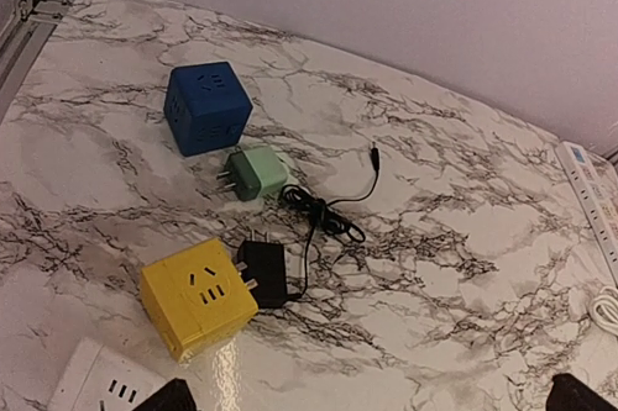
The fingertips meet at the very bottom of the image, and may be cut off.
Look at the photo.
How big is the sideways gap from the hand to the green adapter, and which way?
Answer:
Left by 10.1 centimeters
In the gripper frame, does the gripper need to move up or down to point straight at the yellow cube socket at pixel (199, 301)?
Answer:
Down
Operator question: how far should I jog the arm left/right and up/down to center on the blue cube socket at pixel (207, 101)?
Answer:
Left by 13.7 centimeters; up by 1.7 centimeters
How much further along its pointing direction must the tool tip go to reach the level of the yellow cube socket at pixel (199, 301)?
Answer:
12.7 centimeters
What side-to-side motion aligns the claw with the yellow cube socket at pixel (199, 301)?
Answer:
Left by 10.7 centimeters
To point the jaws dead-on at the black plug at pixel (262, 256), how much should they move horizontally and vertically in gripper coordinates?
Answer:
Left by 8.4 centimeters; down by 9.3 centimeters
